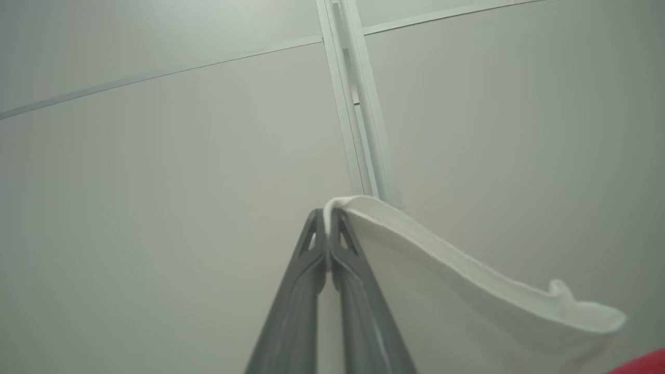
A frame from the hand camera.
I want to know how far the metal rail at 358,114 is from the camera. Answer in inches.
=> approx. 18.6 inches
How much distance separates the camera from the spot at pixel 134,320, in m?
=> approx. 0.432 meters
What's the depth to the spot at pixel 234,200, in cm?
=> approx. 45.0 centimeters
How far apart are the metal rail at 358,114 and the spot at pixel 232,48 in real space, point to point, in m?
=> approx. 0.276 meters
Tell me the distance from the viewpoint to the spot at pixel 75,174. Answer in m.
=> approx. 0.461 meters
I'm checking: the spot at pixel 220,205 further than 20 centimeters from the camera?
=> yes
